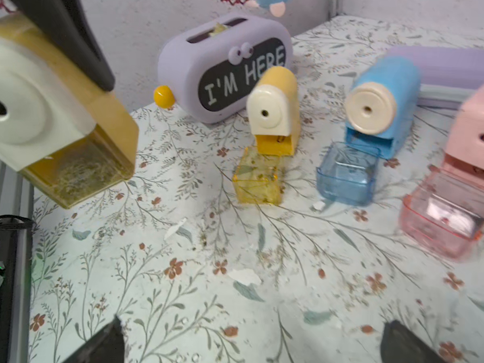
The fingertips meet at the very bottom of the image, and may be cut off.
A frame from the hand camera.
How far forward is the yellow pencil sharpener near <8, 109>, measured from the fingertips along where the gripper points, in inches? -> In the pointing direction, the distance still to close between the jaws and the yellow pencil sharpener near <8, 109> is 2.1 inches.
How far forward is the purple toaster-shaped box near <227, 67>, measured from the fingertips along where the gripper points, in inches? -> In the pointing direction, the distance still to close between the jaws and the purple toaster-shaped box near <227, 67> is 13.6 inches.
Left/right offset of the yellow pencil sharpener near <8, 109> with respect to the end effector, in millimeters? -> The lateral move that lines the hand up with the yellow pencil sharpener near <8, 109> is 107 millimeters left.
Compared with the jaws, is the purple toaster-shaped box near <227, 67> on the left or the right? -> To bring the tool in line with the purple toaster-shaped box near <227, 67>, nudge it left.
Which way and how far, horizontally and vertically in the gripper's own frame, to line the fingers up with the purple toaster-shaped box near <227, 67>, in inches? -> The sideways and vertical offset from the gripper's axis to the purple toaster-shaped box near <227, 67> is 1.7 inches left and 2.3 inches up.
